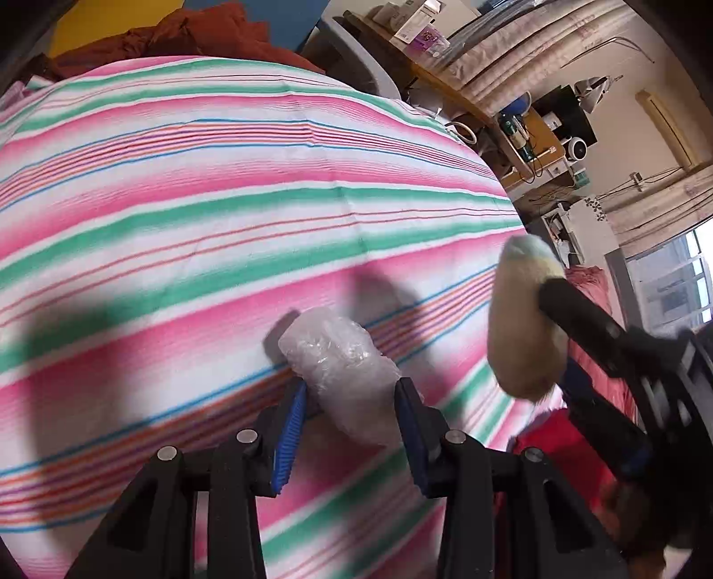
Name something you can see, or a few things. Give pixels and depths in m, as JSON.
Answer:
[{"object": "striped bedspread", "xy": [201, 214], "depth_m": 0.129}]

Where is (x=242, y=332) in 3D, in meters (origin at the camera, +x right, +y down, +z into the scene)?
(-0.053, 0.011, 0.127)

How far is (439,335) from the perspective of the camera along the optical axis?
200 mm

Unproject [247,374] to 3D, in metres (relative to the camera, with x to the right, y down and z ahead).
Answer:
(-0.049, 0.030, 0.122)

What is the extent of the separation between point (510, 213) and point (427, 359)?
398 mm

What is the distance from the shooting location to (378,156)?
23.2 cm

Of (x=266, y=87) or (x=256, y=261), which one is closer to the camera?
(x=256, y=261)

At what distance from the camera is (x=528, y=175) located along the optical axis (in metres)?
1.137

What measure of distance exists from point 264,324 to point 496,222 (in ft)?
1.209

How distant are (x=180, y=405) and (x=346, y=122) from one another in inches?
10.52

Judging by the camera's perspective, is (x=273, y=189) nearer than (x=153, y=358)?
No

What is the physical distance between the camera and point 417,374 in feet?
0.581

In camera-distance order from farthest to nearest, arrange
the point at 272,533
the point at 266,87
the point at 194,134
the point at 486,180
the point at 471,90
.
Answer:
the point at 471,90 → the point at 486,180 → the point at 266,87 → the point at 194,134 → the point at 272,533

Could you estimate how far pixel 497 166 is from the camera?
55.76 inches

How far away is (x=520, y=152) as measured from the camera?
1059 mm

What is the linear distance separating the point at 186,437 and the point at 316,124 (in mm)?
245

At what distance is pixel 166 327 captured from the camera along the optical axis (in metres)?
0.106

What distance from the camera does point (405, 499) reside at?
140 mm
